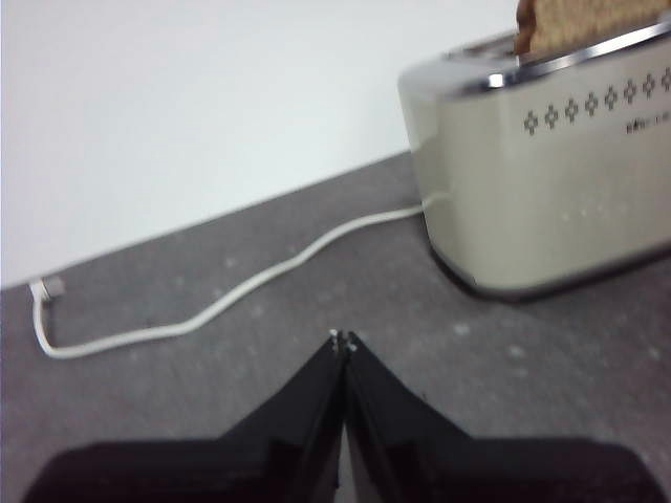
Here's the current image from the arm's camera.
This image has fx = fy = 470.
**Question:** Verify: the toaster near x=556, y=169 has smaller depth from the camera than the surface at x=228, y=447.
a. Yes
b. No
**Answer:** b.

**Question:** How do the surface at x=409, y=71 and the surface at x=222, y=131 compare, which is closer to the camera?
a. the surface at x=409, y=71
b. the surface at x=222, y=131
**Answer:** a.

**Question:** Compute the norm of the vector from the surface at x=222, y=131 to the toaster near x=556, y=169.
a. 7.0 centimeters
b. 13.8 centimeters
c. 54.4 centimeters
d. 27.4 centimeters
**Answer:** c.

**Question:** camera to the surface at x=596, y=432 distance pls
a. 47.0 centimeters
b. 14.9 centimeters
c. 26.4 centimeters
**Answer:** c.

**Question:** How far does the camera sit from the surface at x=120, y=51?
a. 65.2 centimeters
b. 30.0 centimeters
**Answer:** a.

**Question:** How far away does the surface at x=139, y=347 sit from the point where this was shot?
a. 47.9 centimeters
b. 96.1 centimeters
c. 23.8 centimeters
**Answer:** a.

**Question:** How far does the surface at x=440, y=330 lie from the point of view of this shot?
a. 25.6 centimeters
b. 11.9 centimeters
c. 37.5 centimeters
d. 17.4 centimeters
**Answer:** c.

